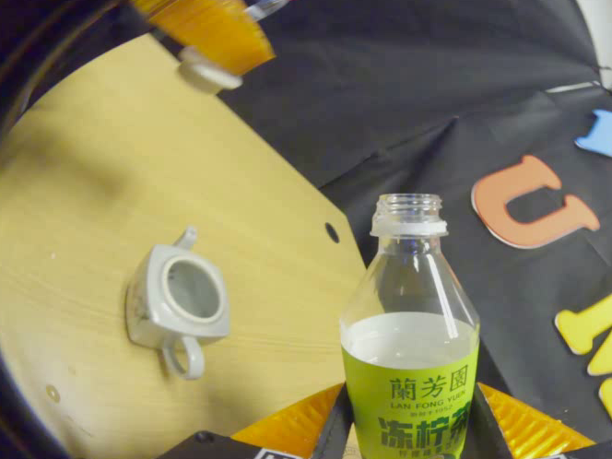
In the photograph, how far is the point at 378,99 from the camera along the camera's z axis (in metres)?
0.931

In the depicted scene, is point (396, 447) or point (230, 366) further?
point (230, 366)

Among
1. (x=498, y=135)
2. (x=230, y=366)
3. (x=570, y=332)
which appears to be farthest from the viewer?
(x=498, y=135)

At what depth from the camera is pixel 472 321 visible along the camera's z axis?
0.101 m

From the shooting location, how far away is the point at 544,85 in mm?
892

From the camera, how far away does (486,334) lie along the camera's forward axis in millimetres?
505

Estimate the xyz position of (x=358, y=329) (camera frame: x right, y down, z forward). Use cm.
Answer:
(1.9, 4.5, 11.1)

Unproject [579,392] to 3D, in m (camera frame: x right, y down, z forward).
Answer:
(0.497, 0.367, 0.302)

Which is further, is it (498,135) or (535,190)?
(498,135)

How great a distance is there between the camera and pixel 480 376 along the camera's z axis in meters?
0.460

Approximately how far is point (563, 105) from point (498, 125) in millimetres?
426

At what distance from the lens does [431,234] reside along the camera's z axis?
4.31 inches

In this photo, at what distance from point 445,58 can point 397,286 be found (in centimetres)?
112.3

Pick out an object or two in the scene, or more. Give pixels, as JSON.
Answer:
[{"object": "green-labelled water bottle", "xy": [410, 362]}, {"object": "white teapot", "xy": [175, 302]}, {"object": "white lid", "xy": [205, 81]}]

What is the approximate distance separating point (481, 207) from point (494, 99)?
0.657 meters

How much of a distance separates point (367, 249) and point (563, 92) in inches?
52.88

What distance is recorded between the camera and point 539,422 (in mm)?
62

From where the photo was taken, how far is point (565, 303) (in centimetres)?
43.3
